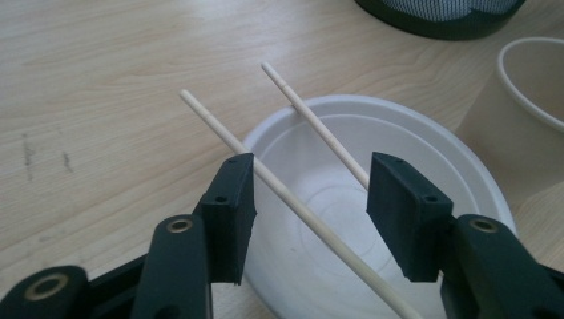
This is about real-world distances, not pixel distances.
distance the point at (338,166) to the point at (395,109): 49 mm
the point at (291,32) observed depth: 286 mm
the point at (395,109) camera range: 163 mm
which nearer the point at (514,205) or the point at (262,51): the point at (514,205)
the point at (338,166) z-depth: 185 mm
